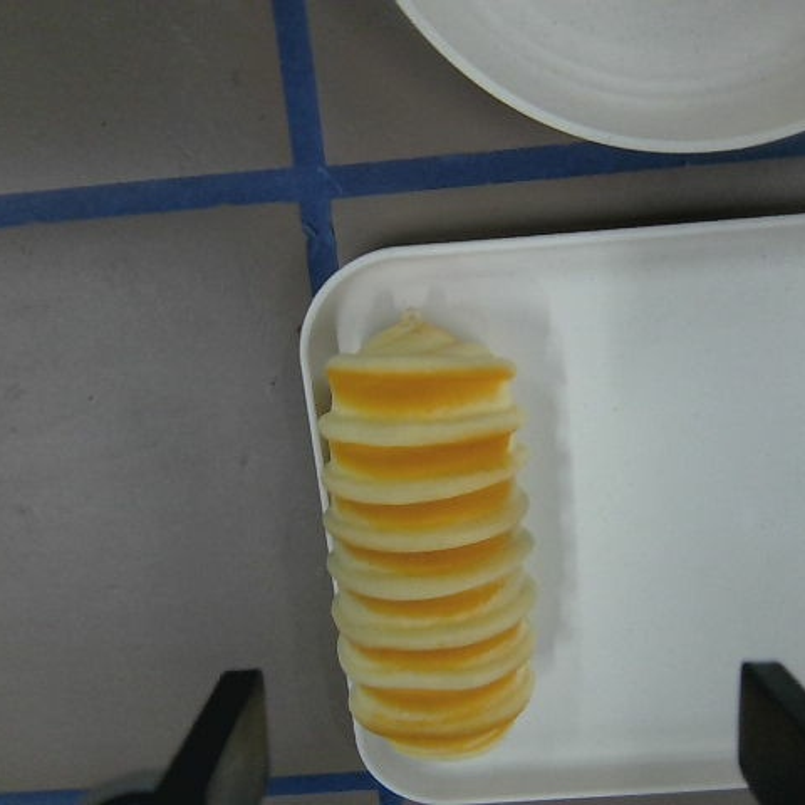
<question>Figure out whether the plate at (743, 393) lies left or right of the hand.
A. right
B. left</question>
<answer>A. right</answer>
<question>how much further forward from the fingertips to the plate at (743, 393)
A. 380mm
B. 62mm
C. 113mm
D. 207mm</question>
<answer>C. 113mm</answer>
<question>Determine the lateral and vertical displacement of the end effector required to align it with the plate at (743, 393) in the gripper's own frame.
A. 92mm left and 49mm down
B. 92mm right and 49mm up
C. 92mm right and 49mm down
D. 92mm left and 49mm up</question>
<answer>B. 92mm right and 49mm up</answer>
